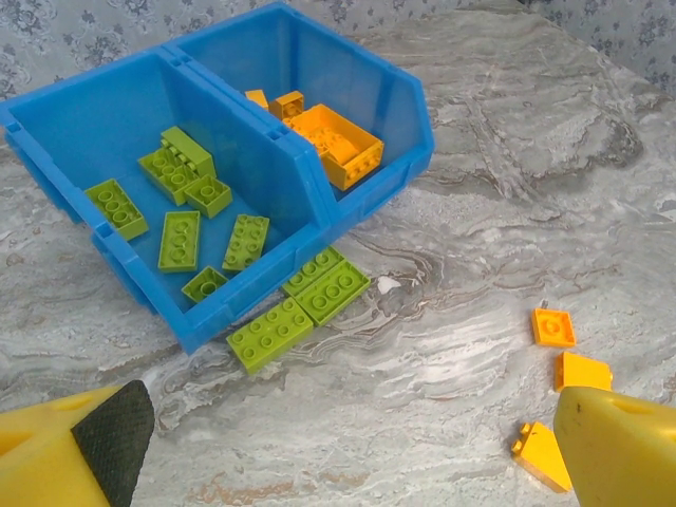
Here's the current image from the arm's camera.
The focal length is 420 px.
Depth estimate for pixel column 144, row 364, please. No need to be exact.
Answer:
33 cm
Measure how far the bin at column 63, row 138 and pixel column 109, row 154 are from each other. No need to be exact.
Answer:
4 cm
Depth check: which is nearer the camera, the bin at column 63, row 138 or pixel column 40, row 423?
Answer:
Pixel column 40, row 423
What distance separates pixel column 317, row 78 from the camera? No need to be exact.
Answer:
47 cm
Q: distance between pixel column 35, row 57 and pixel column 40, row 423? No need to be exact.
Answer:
56 cm
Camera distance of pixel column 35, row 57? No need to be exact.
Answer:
47 cm
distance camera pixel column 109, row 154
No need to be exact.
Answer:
41 cm
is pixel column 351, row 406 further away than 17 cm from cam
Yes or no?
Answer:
Yes
